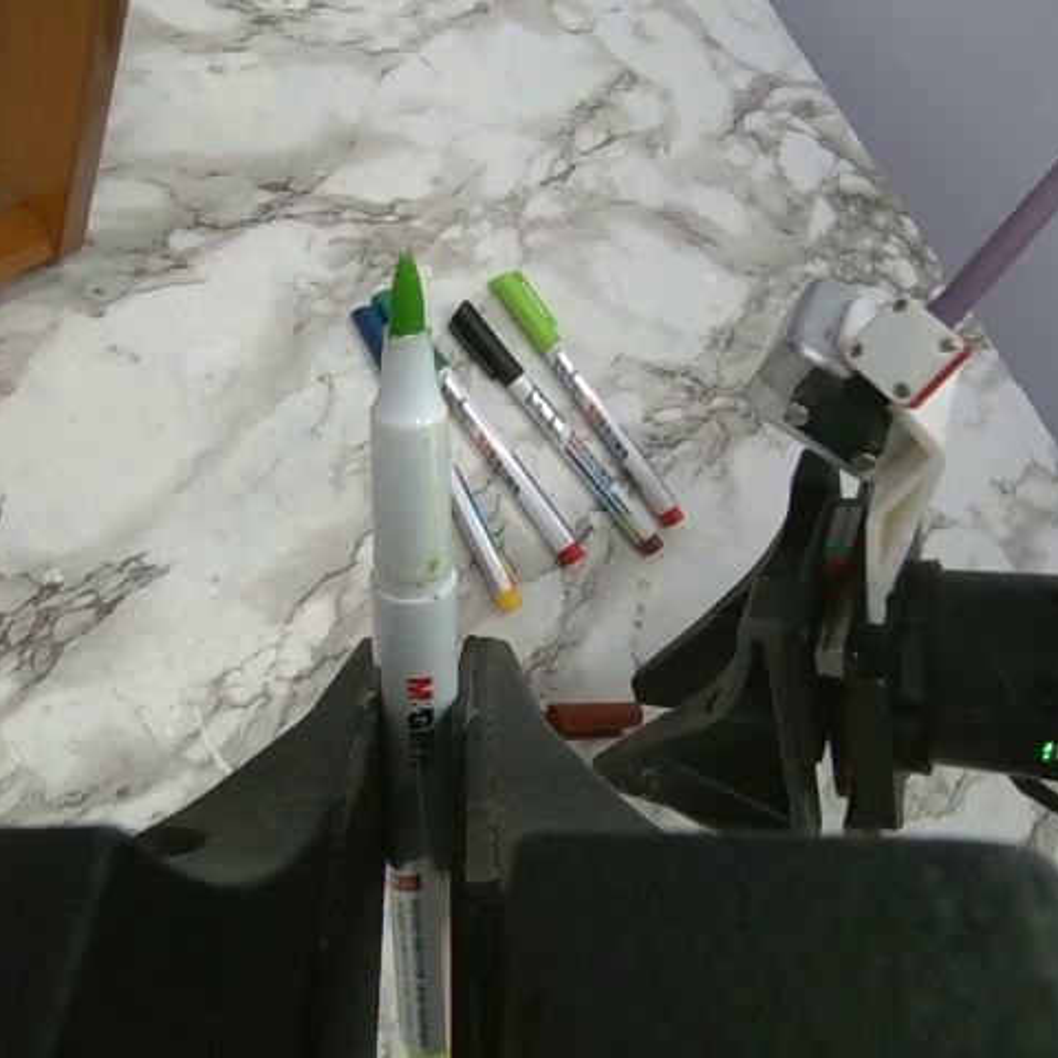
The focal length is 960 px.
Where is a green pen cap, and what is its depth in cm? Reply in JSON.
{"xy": [512, 285], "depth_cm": 44.0}
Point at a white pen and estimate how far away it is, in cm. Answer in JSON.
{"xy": [413, 567], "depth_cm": 10.5}
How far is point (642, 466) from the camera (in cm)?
44.0
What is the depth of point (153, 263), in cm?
37.1
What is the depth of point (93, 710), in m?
0.309
